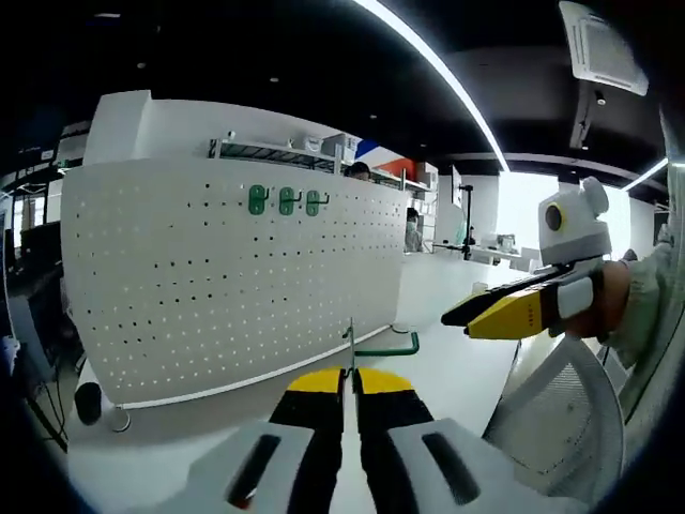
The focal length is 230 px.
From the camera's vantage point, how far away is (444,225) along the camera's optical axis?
5.044m

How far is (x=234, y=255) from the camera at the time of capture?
29.9 cm

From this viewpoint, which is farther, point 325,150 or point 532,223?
point 532,223

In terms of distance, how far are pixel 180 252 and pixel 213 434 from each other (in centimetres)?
26.4

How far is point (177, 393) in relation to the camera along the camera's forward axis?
0.245 meters

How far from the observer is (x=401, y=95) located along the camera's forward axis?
7.827 ft

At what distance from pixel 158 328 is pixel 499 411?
0.557 meters

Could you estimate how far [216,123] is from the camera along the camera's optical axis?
6.763ft

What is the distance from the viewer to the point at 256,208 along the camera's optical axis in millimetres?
308

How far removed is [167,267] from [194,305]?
0.068 m

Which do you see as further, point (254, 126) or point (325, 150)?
point (325, 150)

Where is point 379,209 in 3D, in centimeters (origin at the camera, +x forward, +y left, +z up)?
(49.5, -7.4, 11.7)

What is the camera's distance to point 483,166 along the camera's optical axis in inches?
175.38

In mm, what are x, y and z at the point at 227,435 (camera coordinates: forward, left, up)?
(217, 170, -247)

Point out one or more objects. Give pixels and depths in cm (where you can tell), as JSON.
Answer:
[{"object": "white pegboard mounting plate", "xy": [213, 289], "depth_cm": 28.4}, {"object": "green hook assembly", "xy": [390, 349]}]

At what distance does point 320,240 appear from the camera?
0.400 meters

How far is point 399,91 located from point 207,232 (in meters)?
3.094
